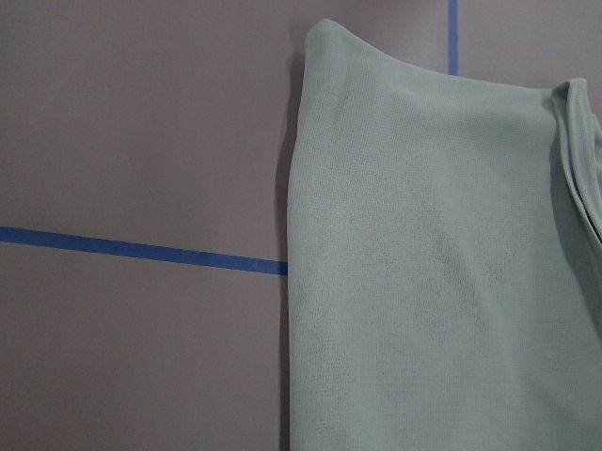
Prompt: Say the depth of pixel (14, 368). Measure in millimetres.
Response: Maybe 269 millimetres.

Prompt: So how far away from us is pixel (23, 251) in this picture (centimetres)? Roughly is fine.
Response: Its depth is about 29 centimetres.

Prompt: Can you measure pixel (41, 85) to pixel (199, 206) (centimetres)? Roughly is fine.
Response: Approximately 14 centimetres.

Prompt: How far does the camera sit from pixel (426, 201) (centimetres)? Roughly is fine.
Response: Maybe 36 centimetres.

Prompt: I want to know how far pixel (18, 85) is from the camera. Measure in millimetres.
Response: Roughly 309 millimetres from the viewpoint.

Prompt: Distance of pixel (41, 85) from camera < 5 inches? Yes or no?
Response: No

